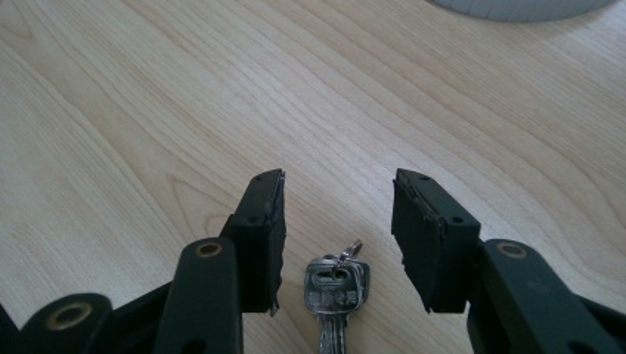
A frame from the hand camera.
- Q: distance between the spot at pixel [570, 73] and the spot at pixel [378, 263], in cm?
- 13.7 centimeters
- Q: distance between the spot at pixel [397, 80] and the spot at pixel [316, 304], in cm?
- 11.8 centimeters
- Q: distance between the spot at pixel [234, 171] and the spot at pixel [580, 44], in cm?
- 19.0 centimeters
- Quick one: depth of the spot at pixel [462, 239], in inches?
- 2.8 inches
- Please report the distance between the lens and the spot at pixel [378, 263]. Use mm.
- 146 millimeters
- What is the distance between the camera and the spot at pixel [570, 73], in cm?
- 16.1 centimeters
